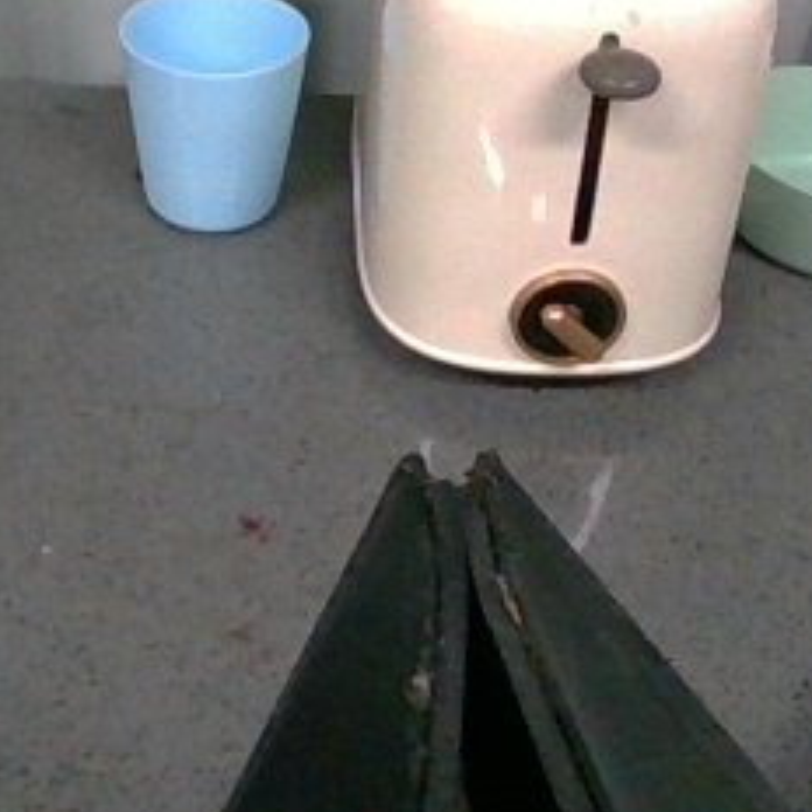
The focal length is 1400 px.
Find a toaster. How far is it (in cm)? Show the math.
Position in the image: (572, 61)
Edge pixels: (370, 61), (761, 98)
Size in pixels = sqrt((761 - 370)**2 + (98 - 61)**2) = 393 px
True size ~ 12.9 cm
Depth = focal length * true size / size in pixels = 1400 * 12.9 / 393 = 46.0 cm
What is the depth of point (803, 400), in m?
0.519
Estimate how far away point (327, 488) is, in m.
0.471
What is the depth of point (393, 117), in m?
0.477
